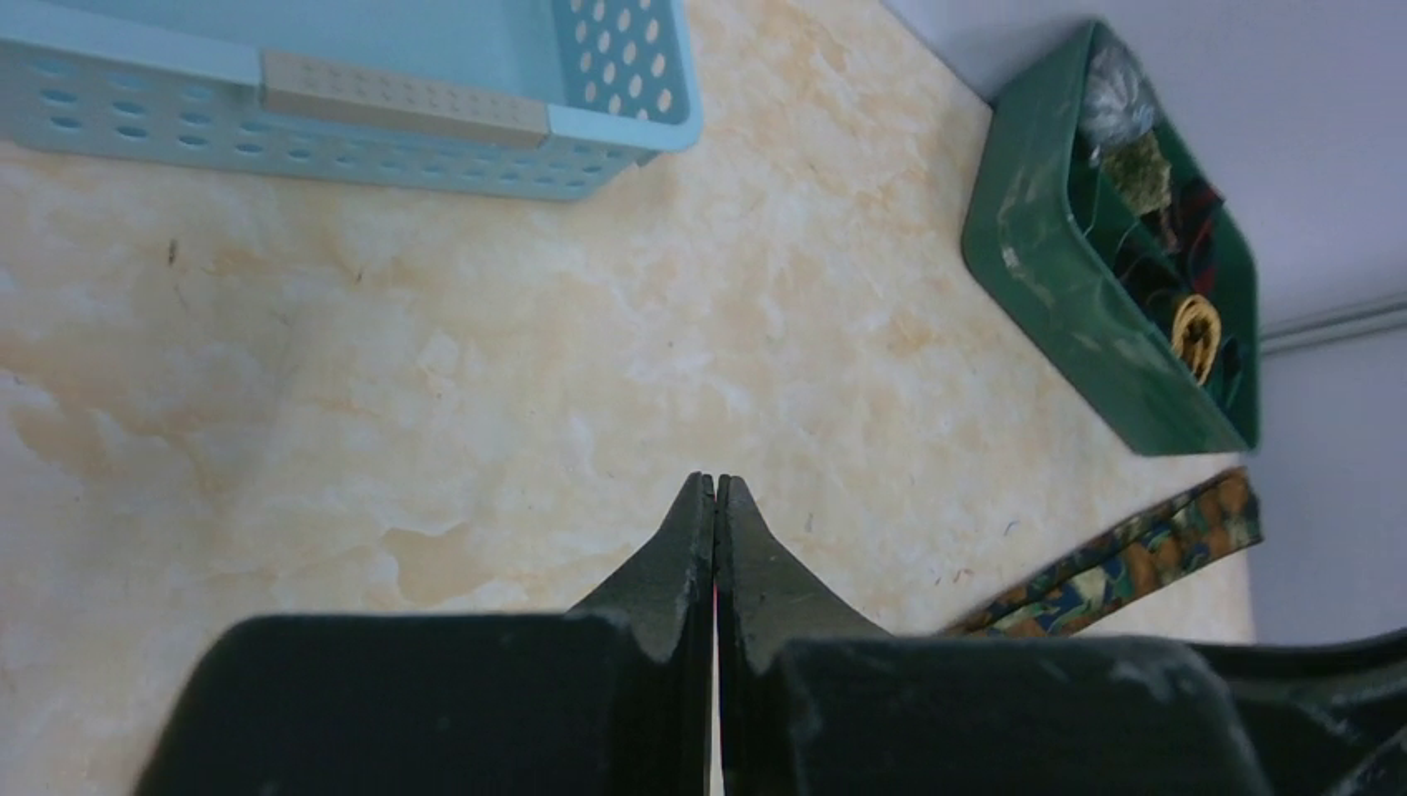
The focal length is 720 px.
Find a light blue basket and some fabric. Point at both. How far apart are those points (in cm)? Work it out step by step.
Light blue basket: at (505, 98), depth ≈ 22.1 cm
Fabric: at (1198, 526), depth ≈ 65.1 cm
Offset across the image ≈ 55.0 cm
Depth offset = 65.1 - 22.1 = 43.0 cm
Distance = √(offset across the image² + depth offset²) = √(55.0² + 43.0²) = 69.8 cm
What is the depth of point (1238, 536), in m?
0.706
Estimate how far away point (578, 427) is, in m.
0.306
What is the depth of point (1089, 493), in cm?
55.5
